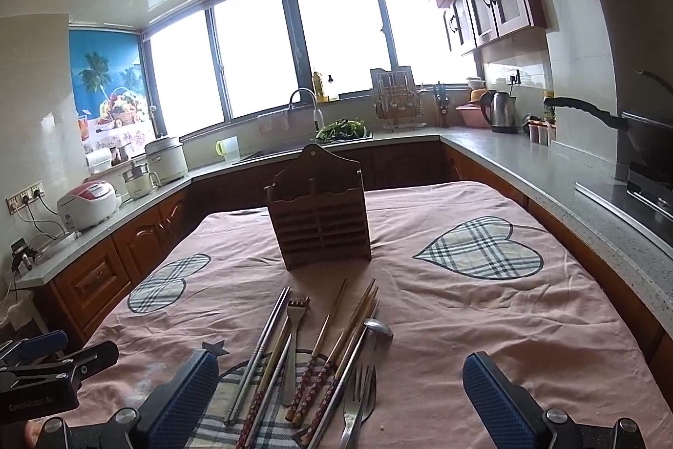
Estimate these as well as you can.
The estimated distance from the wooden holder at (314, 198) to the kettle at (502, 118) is 54.2 inches.
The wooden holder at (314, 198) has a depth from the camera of 17.0 inches.
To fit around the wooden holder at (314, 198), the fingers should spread 5.7 inches.
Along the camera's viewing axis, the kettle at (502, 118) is 49.5 inches out.
